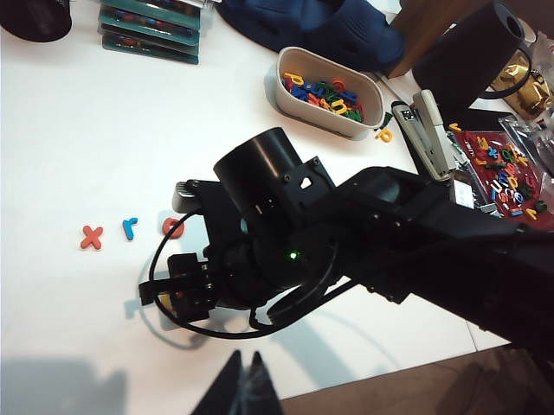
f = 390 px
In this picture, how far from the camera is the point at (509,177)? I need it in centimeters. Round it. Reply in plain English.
In this image, the depth of the point at (509,177) is roughly 76cm.
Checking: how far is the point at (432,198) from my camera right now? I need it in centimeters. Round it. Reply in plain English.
The z-distance from the camera to the point at (432,198) is 22cm.
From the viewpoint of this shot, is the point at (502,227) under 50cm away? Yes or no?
yes
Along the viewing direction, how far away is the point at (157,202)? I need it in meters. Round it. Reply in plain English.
The range from the camera to the point at (157,202) is 0.47m.
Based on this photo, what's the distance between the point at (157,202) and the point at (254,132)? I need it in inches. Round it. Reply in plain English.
The Euclidean distance from the point at (157,202) to the point at (254,132) measures 7in.
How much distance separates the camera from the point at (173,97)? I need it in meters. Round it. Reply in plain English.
Seen from the camera, the point at (173,97) lies at a depth of 0.54m.
